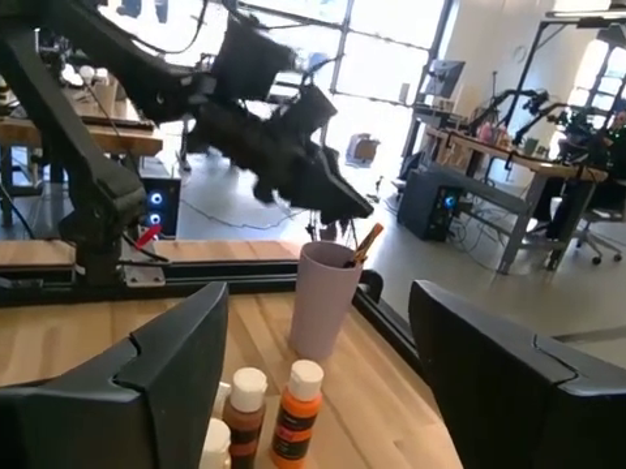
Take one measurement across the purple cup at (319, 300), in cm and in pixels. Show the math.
Real size ≈ 6.9 cm
Endpoints: (295, 292), (349, 310)
Size in the image = √((349 - 295)² + (310 - 292)²) = 57 px
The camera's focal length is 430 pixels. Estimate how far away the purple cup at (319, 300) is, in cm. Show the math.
Distance from the camera = focal length · real size / size in the image = 430 · 6.9 / 57 = 52.1 cm
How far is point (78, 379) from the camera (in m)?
0.06
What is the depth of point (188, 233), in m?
2.83
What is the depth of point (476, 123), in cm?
361.8
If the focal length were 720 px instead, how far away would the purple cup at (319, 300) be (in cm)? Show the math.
Distance from the camera = focal length · real size / size in the image = 720 · 6.9 / 57 = 87.2 cm
